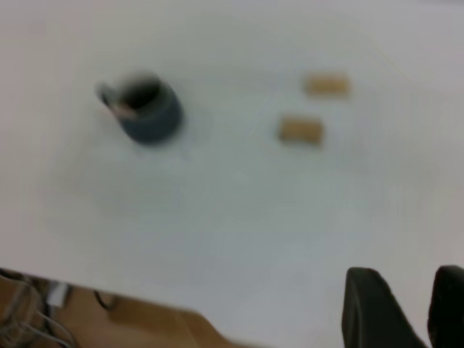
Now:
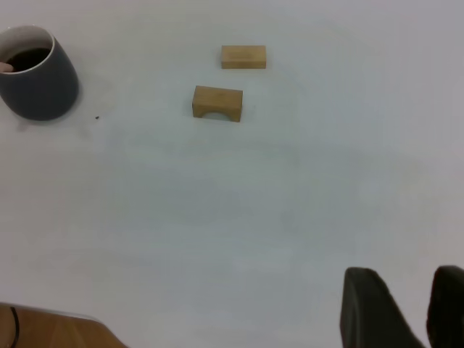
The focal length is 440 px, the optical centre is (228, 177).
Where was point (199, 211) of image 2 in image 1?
[283, 229]
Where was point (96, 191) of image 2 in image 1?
[198, 207]
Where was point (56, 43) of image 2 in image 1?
[168, 86]
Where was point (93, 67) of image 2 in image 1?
[194, 94]
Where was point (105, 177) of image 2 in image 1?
[206, 195]
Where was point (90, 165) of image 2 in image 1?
[194, 185]
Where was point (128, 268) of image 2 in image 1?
[226, 275]
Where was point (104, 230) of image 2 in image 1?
[206, 241]
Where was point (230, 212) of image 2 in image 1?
[310, 231]
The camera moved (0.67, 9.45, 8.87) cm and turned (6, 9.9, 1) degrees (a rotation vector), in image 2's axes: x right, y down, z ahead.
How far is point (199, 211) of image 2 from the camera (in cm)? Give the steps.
In image 1: (283, 229)
Lens distortion: small
With the camera's turn undone = (283, 229) rotated by (-6, -9.9, -1) degrees = (208, 276)
Disparity in y = 276 − 211 = 65 px
Pixels from centre = 276 − 177 = 99 px
Depth = (focal length × move down − pixels from centre × move ahead) ÷ disparity = (440 × 9.45 − 99 × 8.87) ÷ 65 = (4158 − 878.13) ÷ 65 = 3279.87 ÷ 65 = 50.5 cm
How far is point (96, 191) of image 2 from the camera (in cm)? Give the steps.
In image 1: (198, 207)
Lens distortion: small
With the camera's turn undone = (198, 207) rotated by (-6, -9.9, -1) degrees = (120, 257)
Disparity in y = 257 − 191 = 66 px
Pixels from centre = 257 − 177 = 80 px
Depth = (focal length × move down − pixels from centre × move ahead) ÷ disparity = (440 × 9.45 − 80 × 8.87) ÷ 66 = (4158 − 709.6) ÷ 66 = 3448.4 ÷ 66 = 52.2 cm
